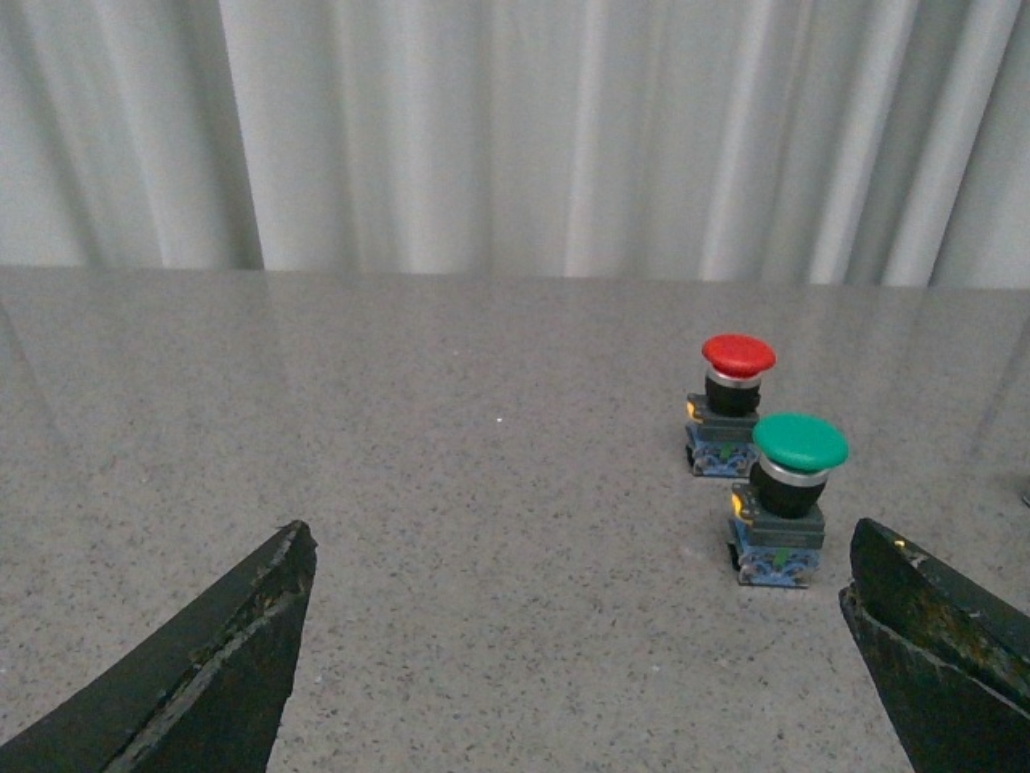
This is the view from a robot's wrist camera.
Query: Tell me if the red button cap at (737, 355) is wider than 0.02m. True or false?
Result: True
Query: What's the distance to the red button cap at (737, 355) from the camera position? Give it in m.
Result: 0.336m
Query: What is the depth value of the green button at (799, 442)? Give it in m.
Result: 0.265m
